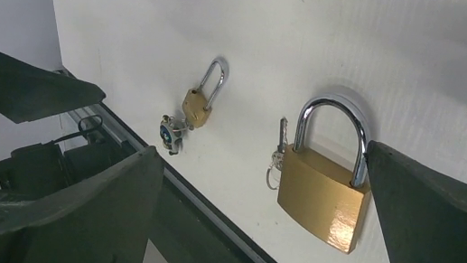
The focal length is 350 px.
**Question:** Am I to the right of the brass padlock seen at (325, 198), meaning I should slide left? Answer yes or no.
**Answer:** No.

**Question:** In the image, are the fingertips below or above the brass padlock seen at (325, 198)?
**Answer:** Above.

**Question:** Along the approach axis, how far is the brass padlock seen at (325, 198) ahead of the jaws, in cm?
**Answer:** Approximately 1.8 cm.

